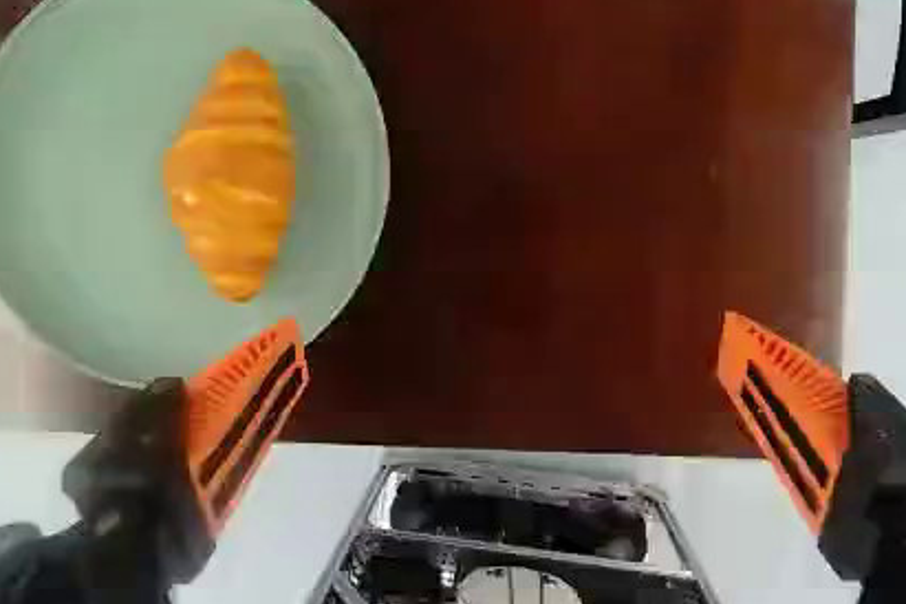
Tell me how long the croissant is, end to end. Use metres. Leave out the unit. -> 0.138
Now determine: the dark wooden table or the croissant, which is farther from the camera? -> dark wooden table
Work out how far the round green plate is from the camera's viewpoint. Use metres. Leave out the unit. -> 0.311
